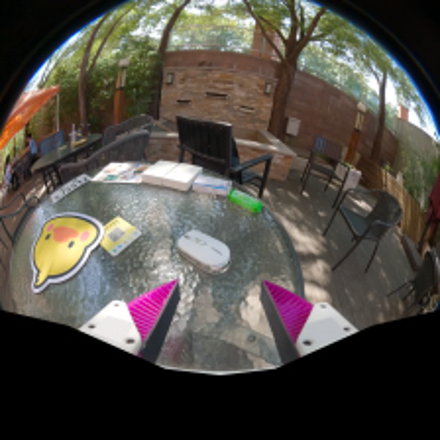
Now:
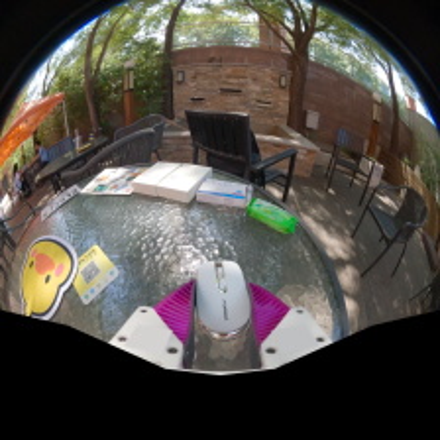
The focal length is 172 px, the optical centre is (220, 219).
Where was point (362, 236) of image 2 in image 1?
[334, 235]
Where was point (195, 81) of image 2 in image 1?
[183, 83]
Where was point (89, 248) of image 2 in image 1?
[112, 219]
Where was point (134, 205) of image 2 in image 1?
[143, 192]
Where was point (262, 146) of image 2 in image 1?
[241, 150]
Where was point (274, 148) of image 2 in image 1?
[252, 152]
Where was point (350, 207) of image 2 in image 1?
[323, 209]
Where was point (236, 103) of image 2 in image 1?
[220, 107]
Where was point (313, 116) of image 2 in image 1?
[294, 123]
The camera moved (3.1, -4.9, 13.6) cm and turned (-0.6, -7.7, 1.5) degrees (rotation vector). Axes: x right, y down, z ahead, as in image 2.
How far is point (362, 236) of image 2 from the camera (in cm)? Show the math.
Same point in image 1: (334, 235)
Lens distortion: too large to triangulate
Estimated depth ≈ 127.8 cm
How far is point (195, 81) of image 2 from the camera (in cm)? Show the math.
Same point in image 1: (183, 83)
Lens distortion: too large to triangulate
Estimated depth ≈ 284.7 cm
